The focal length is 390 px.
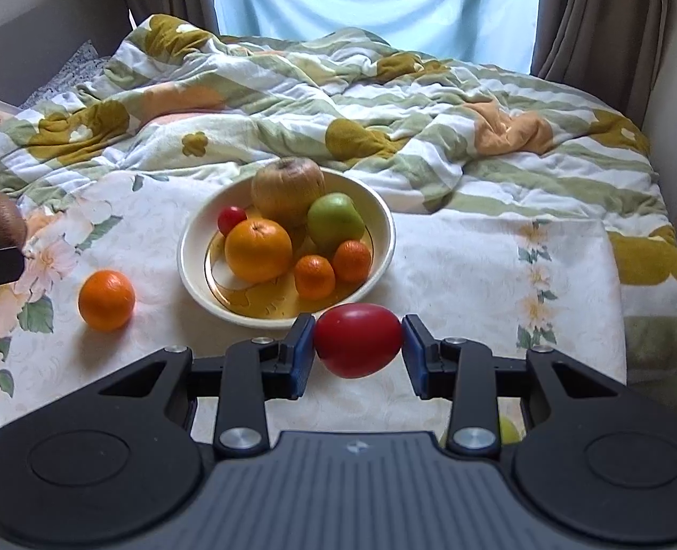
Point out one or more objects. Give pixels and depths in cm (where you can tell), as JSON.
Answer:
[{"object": "red tomato", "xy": [359, 340], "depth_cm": 12.5}, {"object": "table", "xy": [484, 274], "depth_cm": 34.6}, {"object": "blanket", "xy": [351, 114]}, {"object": "bowl", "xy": [273, 299], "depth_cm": 33.4}]

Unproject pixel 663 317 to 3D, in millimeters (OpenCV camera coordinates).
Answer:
(426, 72, 395)

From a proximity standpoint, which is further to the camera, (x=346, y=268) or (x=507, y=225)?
(x=507, y=225)

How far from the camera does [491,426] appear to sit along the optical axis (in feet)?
0.207

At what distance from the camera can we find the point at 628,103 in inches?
39.08

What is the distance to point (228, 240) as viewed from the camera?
0.326 meters

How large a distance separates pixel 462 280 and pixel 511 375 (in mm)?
264

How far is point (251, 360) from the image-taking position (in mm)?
92

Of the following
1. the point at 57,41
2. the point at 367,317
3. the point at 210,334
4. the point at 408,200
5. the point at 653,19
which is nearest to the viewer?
the point at 367,317

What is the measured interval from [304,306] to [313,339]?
0.200 metres

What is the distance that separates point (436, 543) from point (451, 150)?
757 millimetres

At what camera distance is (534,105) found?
0.897 m

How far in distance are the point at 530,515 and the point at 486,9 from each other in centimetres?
152.9

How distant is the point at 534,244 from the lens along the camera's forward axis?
0.368 metres

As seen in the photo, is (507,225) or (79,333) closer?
(79,333)

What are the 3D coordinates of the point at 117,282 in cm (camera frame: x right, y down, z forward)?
(-19.4, 1.1, 31.1)

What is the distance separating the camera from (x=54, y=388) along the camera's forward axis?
11.04 inches

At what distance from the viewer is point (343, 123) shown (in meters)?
0.757
